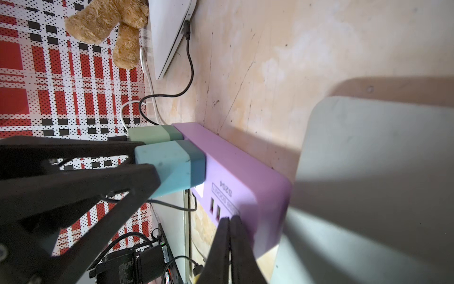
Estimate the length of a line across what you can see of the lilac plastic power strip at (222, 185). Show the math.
Actual size ≈ 5.5 cm
Endpoints: (204, 209), (248, 154)
Apparent size = √((248 − 204)² + (209 − 154)²) = 70 px
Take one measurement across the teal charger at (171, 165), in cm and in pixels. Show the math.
Actual size ≈ 4.1 cm
Endpoints: (165, 142), (178, 191)
Apparent size = √((178 − 165)² + (191 − 142)²) = 51 px
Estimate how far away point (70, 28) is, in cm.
34.7
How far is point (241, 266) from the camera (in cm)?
6.3
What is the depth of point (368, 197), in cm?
6.0
